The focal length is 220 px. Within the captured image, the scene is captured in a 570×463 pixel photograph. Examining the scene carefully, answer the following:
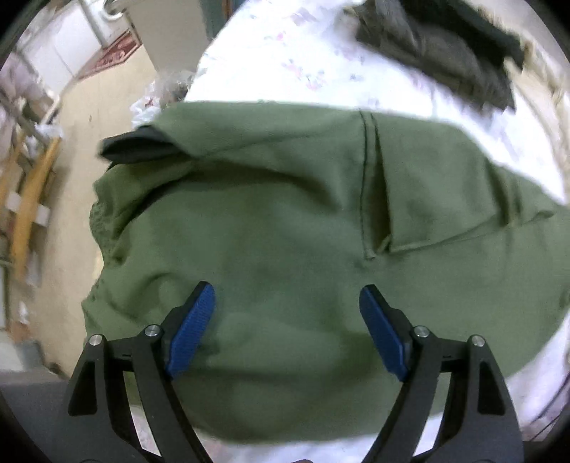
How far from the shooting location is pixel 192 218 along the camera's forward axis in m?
0.119

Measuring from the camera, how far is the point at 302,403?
9.6 cm

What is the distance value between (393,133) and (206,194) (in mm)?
112

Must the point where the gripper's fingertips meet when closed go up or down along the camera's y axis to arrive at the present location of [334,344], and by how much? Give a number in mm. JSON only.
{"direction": "down", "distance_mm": 28}

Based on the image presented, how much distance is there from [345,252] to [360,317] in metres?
0.039

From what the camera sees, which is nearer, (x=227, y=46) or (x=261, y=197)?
(x=261, y=197)

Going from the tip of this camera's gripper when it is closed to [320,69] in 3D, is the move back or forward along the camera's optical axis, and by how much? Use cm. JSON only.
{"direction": "forward", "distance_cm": 6.0}

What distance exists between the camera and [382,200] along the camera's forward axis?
113 mm

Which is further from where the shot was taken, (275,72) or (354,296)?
(275,72)

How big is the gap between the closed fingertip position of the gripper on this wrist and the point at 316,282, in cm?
2.2

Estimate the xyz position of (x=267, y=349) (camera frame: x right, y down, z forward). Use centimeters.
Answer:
(-1.1, 6.4, 10.6)

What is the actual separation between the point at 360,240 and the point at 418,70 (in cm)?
29.0

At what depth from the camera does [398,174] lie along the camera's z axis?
0.103 meters

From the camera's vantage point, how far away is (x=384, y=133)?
3.97 inches

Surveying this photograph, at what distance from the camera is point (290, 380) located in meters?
0.101

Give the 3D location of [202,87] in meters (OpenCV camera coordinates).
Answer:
(-0.083, -0.142, 0.173)

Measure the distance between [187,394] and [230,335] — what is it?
54mm

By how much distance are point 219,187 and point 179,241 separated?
1.54 inches

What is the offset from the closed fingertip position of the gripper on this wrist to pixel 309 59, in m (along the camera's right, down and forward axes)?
(0.026, -0.229, 0.063)

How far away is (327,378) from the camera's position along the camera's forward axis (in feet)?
0.331

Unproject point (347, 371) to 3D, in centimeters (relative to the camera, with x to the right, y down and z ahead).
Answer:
(3.4, 7.9, 10.2)

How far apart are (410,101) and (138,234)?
0.294 meters

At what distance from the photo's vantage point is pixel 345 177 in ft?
0.356

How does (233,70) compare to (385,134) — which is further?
(233,70)

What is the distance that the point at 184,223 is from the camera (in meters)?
0.118
